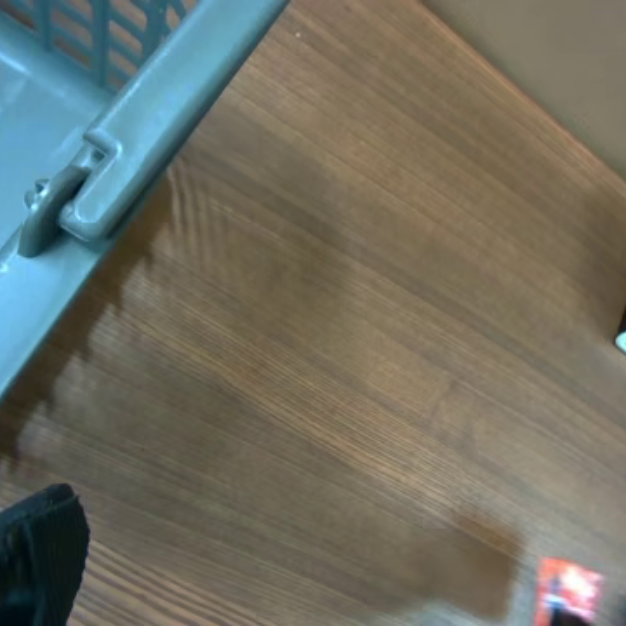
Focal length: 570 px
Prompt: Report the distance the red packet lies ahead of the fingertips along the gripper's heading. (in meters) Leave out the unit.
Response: 0.239

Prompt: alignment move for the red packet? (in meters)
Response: 0.161 right; 0.321 down

